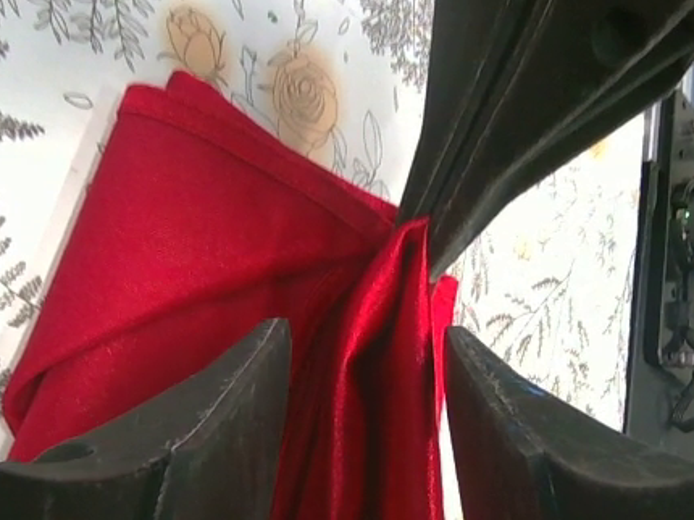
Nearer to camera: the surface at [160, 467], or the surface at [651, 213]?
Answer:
the surface at [160, 467]
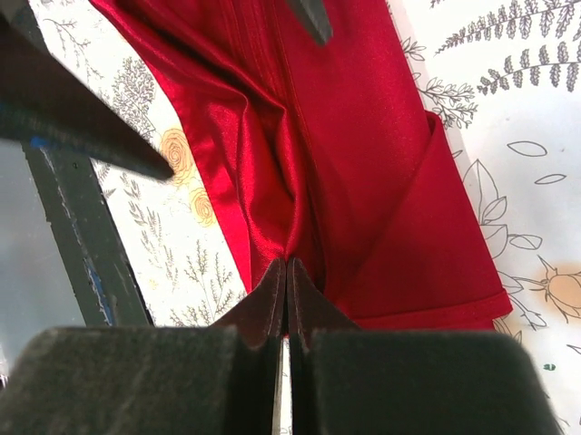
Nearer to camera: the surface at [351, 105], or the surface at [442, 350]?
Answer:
the surface at [442, 350]
